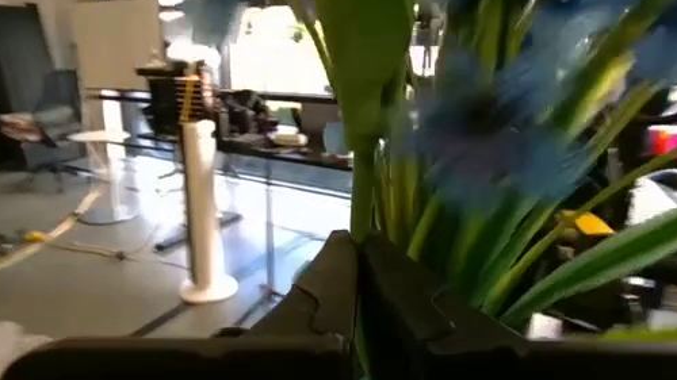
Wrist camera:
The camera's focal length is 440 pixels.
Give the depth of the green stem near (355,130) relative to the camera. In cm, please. 10.6 cm.
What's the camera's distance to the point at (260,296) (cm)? It's about 254.3 cm away.
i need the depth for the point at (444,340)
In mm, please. Depth: 61 mm.
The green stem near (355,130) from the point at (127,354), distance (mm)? I'd say 79 mm.
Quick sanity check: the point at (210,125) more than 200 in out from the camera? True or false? false
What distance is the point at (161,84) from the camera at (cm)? I'd estimate 247.7 cm.
